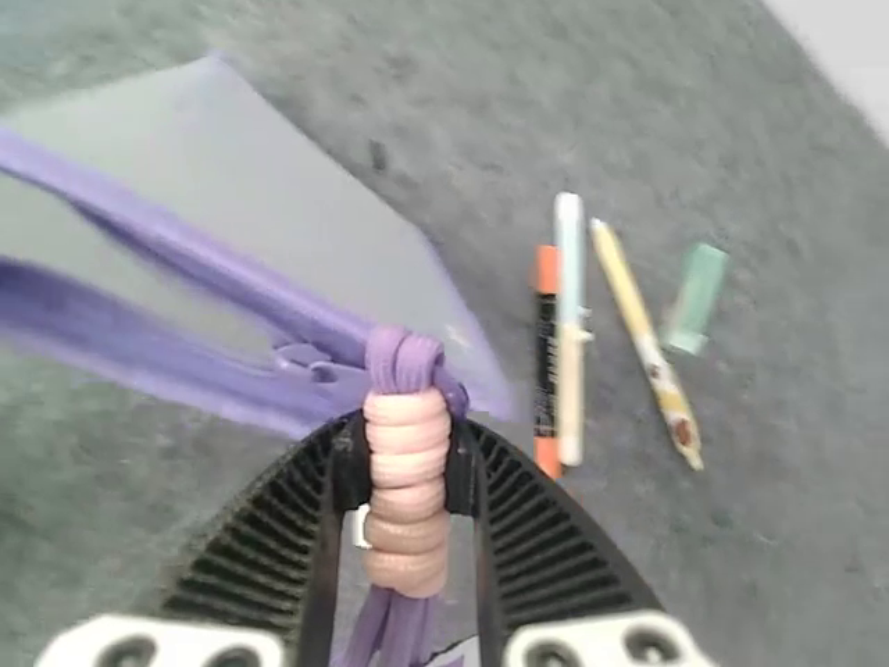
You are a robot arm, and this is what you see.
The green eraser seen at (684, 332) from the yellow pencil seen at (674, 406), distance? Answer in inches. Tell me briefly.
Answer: approx 1.5 inches
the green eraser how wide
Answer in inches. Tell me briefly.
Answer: About 0.8 inches.
